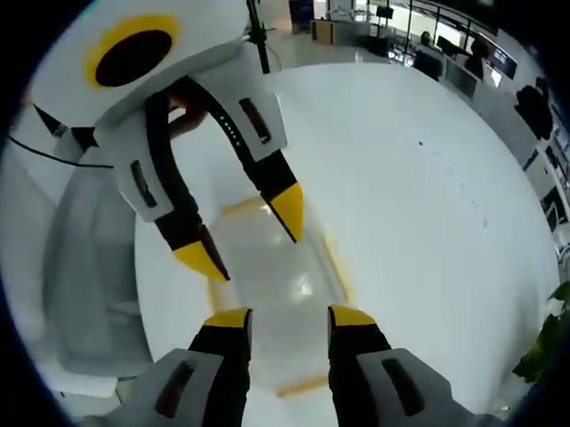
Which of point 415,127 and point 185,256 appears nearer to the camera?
point 185,256

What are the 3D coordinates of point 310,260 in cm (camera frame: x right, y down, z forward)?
(2.7, 4.9, 22.1)

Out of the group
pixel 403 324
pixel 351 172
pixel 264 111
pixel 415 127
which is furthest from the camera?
pixel 415 127

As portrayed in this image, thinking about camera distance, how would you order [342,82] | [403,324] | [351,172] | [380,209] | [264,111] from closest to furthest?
[264,111], [403,324], [380,209], [351,172], [342,82]

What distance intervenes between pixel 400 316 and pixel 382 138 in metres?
0.30

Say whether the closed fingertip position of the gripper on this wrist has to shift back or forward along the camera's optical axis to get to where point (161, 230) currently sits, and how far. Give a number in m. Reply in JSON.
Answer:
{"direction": "back", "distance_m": 0.039}

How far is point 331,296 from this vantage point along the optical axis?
19.9cm

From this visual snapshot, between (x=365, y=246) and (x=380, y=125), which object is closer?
(x=365, y=246)

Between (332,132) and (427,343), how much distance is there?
37.4 centimetres

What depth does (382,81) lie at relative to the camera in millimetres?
437

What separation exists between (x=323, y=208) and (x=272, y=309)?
14.4cm

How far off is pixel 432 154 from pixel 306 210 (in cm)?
29.1

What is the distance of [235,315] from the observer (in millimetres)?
88

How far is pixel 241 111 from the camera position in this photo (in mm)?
79

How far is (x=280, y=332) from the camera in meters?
0.19

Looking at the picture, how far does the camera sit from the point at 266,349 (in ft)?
0.58

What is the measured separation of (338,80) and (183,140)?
46.2cm

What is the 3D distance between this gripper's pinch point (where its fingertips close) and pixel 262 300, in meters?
0.10

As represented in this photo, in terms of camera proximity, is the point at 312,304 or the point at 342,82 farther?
the point at 342,82

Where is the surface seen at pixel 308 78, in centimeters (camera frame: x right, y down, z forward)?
(6.1, -42.1, 44.8)

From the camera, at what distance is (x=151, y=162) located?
7.0 centimetres

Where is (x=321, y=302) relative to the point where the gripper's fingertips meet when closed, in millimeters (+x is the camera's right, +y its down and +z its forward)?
(27, 39, 70)

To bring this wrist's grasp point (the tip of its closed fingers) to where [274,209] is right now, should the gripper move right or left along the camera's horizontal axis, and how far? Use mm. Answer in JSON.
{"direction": "left", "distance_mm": 19}

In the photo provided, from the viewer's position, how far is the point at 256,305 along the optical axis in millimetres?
203

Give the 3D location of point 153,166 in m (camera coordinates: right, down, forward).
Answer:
(-0.065, -0.025, 0.072)

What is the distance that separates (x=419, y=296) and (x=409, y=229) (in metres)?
0.09

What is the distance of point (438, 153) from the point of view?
281 millimetres
